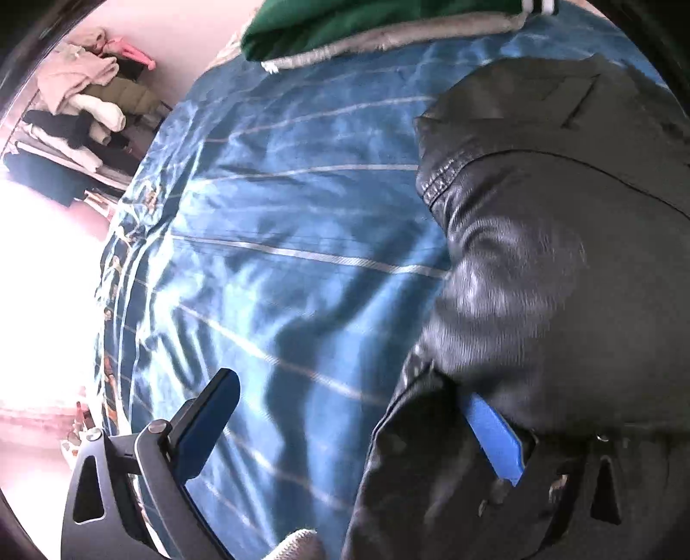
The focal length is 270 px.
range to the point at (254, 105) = 0.253 metres.
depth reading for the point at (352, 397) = 0.132 metres.
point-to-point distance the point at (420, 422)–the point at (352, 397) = 0.040 metres.
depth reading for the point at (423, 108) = 0.157 metres.
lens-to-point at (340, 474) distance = 0.122 metres.
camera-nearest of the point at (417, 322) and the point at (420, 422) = The point at (420, 422).
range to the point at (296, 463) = 0.135 metres.
